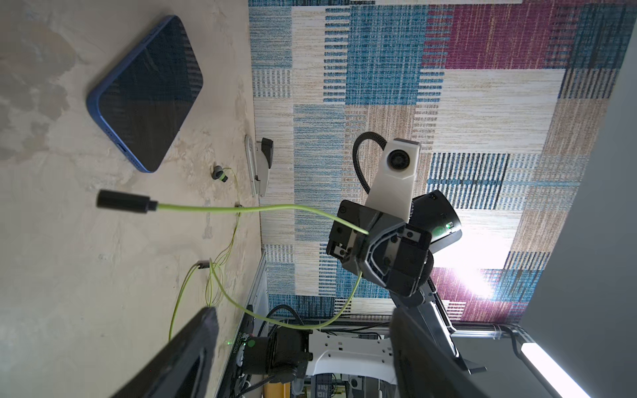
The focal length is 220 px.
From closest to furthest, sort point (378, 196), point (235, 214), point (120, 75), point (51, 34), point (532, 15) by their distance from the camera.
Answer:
point (51, 34), point (120, 75), point (378, 196), point (235, 214), point (532, 15)

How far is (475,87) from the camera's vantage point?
1.804 ft

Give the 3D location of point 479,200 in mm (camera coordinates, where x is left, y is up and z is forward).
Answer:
(-491, -19, 634)

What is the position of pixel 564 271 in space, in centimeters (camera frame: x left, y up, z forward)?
(-75.6, -21.8, 65.6)

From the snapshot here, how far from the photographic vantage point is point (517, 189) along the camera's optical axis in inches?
24.53

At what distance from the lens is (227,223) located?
391 millimetres

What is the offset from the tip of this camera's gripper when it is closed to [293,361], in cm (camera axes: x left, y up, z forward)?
(2.7, -24.9, 32.6)

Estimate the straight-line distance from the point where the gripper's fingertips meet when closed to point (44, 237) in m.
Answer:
0.150

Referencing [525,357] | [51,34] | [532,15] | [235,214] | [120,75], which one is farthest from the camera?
[525,357]

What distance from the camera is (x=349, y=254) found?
25.1 cm

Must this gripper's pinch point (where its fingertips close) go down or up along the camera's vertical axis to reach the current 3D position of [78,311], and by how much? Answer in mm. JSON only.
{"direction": "down", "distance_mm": 21}

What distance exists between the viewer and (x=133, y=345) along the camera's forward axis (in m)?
0.186

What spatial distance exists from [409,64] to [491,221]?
485 mm

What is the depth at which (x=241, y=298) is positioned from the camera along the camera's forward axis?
47.0cm

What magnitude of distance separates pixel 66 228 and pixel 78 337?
2.62 inches

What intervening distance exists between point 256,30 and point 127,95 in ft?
1.518

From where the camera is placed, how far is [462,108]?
1.852 ft

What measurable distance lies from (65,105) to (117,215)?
0.244 feet

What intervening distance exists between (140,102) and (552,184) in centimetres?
92.7

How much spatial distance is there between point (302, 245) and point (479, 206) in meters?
0.534

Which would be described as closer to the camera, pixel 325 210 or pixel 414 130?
pixel 414 130

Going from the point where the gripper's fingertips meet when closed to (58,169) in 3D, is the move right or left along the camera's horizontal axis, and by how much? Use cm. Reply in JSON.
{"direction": "left", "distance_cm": 14.4}

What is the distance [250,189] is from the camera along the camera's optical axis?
1.754 ft

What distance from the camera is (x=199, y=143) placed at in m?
0.291

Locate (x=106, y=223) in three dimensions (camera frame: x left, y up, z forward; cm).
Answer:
(14.5, -2.0, 16.0)

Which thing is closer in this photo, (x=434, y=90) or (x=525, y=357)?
(x=434, y=90)

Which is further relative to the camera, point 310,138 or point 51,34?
point 310,138
